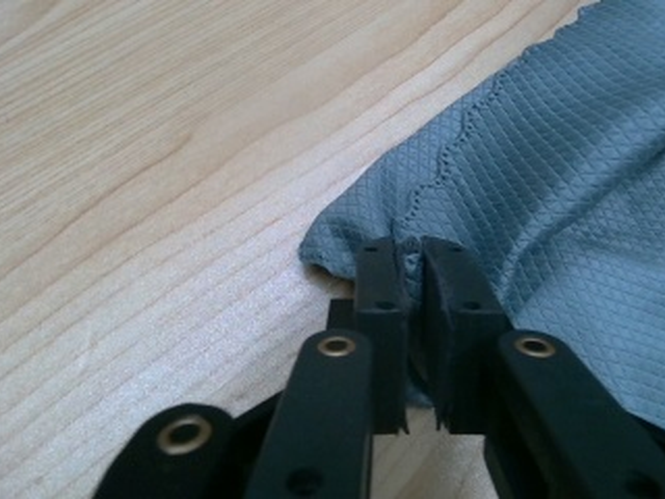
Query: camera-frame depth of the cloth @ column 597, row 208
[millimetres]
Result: About 110 mm.
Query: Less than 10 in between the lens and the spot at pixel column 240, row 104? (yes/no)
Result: Yes.
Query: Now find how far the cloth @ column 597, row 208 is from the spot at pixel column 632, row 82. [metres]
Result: Around 0.042 m.
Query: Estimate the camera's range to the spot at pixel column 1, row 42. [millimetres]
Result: Roughly 170 mm.
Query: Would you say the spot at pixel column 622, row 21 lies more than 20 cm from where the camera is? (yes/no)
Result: No.
